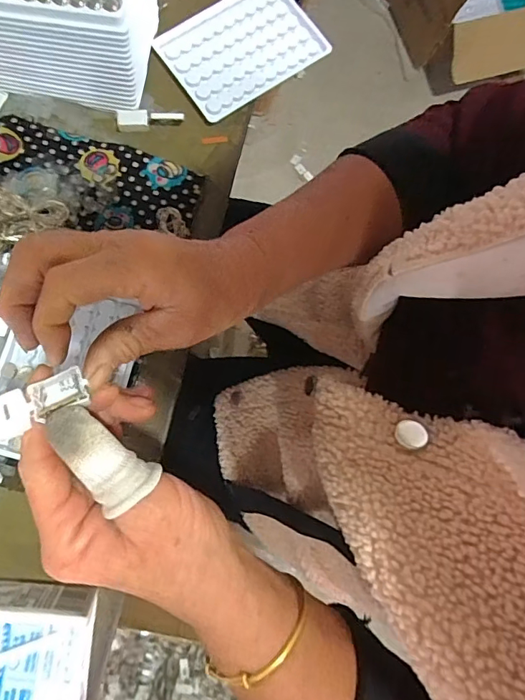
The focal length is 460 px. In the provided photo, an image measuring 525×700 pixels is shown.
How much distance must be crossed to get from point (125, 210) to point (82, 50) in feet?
0.40

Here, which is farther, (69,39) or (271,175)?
(271,175)

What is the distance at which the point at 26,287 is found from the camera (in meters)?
0.20

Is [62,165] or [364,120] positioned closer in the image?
[62,165]

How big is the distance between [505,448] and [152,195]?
0.916 ft

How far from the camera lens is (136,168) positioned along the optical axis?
34.4cm

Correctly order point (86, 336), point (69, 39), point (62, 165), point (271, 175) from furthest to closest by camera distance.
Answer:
1. point (271, 175)
2. point (62, 165)
3. point (69, 39)
4. point (86, 336)

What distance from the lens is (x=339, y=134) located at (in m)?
1.13

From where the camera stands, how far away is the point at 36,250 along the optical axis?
0.20 meters

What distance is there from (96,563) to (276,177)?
1039mm

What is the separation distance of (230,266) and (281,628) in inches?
7.01

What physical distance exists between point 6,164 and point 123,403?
0.24 m

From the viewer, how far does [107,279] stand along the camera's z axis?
0.647 feet

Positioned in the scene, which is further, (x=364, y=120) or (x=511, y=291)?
(x=364, y=120)

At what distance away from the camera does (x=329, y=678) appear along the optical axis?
269 mm

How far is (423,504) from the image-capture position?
0.839 feet

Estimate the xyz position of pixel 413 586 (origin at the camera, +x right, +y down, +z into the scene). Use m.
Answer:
(0.062, 0.097, 0.234)

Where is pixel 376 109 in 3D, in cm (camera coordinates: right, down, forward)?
(28.4, -61.5, 111.9)

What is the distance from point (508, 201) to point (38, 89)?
13.76 inches

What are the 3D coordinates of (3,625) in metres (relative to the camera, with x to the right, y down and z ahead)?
(-0.157, 0.160, 0.290)

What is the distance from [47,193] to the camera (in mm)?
309

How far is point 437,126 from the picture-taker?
31.5 cm

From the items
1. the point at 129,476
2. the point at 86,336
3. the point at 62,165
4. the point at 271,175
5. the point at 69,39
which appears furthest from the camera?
the point at 271,175
